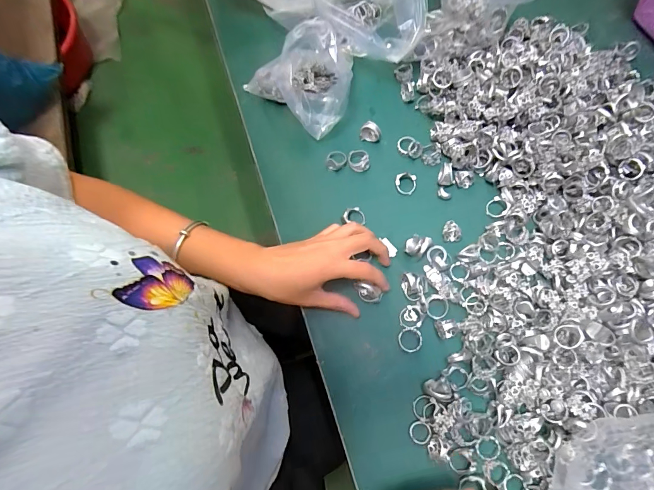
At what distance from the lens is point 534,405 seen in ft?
1.030

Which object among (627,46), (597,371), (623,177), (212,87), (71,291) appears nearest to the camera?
(71,291)

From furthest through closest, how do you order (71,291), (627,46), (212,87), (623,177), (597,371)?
(212,87) > (627,46) > (623,177) > (597,371) > (71,291)

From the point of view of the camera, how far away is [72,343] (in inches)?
7.45

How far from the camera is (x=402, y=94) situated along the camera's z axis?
0.467 metres

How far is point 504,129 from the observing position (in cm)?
39.5

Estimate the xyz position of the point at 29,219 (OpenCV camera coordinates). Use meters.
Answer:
(-0.155, -0.013, 0.215)

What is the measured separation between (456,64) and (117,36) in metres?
1.412

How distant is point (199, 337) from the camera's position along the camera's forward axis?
0.808 feet

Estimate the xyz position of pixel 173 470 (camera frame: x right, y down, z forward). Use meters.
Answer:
(-0.076, 0.114, 0.194)

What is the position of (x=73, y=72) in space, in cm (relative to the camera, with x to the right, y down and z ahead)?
(-90.8, -62.5, 147.8)

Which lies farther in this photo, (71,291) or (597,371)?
(597,371)

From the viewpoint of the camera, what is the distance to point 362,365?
36.5 cm

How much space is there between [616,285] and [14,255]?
452 millimetres

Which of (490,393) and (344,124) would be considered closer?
(490,393)

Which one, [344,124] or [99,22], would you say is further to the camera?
[99,22]

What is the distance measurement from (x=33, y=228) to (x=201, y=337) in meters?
0.106

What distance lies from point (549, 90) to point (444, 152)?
0.419ft

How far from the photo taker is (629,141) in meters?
0.358

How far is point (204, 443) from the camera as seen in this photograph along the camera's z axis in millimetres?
211

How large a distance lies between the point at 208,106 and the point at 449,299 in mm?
1263

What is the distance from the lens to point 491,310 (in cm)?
35.8

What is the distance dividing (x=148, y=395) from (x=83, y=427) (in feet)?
0.096
